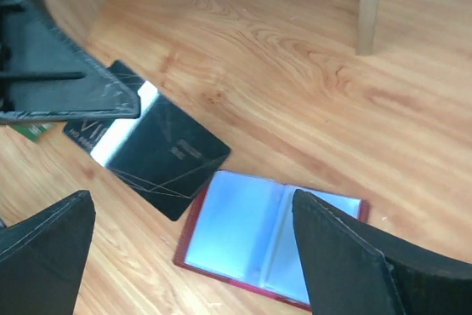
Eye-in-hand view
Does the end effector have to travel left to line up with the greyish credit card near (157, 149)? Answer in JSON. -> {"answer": true}
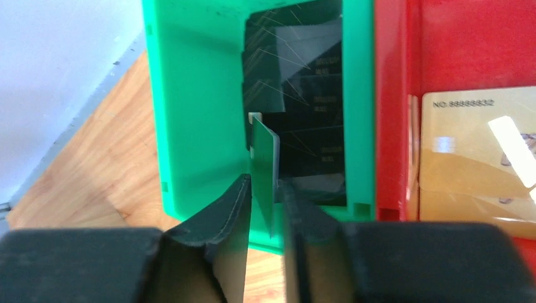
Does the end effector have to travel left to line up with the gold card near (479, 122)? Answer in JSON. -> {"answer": false}
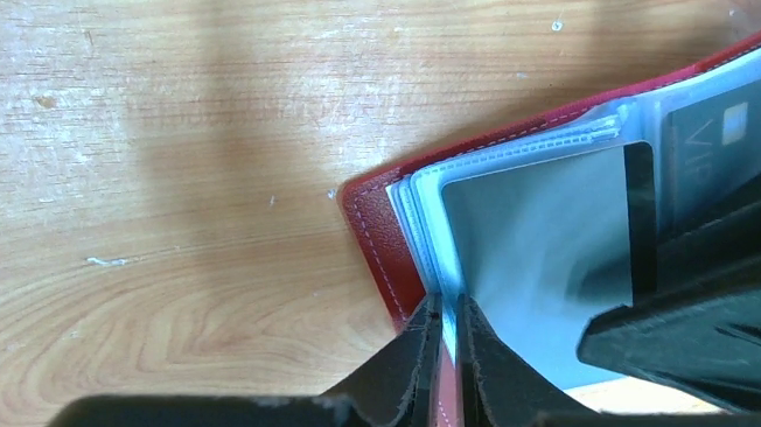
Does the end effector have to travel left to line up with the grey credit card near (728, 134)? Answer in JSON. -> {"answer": false}
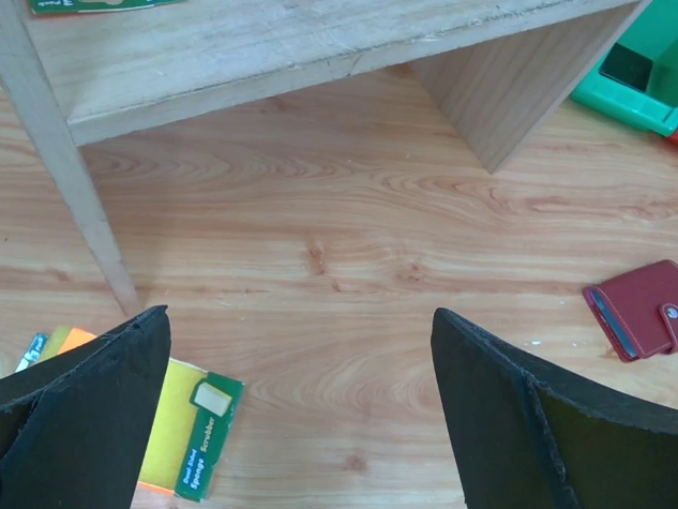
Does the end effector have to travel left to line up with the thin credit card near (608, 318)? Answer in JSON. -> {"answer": false}
